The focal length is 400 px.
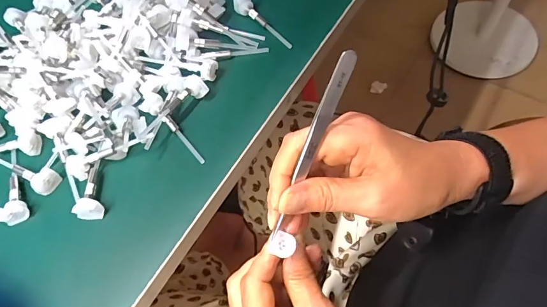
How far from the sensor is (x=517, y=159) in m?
0.28

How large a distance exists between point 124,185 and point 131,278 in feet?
0.22

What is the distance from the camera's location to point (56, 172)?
0.30 metres

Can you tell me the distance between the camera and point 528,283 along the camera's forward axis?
24.1 centimetres

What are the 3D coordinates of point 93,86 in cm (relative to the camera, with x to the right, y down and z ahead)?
(-14.5, -5.4, 32.1)

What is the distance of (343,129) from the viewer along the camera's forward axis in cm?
24.2

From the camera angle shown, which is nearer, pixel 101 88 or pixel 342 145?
pixel 342 145

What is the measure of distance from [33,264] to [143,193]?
0.09m

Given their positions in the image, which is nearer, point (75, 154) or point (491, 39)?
point (75, 154)

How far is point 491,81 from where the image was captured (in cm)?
110.1

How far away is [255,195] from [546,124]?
17.35 inches

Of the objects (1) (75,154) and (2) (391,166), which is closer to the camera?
(2) (391,166)

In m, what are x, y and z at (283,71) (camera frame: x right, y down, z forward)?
(0.008, -0.069, 0.334)

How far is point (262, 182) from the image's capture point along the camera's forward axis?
63.7cm

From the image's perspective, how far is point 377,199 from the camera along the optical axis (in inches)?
9.36

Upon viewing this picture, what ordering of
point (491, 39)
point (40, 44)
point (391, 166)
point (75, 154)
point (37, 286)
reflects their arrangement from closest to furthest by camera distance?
point (391, 166) < point (37, 286) < point (75, 154) < point (40, 44) < point (491, 39)

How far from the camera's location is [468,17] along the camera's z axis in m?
1.11

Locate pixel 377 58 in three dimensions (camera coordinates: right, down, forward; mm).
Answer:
(326, -296, 1246)

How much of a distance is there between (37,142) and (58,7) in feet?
0.48

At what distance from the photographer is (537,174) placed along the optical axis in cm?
28.6

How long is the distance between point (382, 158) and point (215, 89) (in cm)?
15.1

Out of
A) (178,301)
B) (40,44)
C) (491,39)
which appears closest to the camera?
(40,44)

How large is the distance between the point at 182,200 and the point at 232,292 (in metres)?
0.07
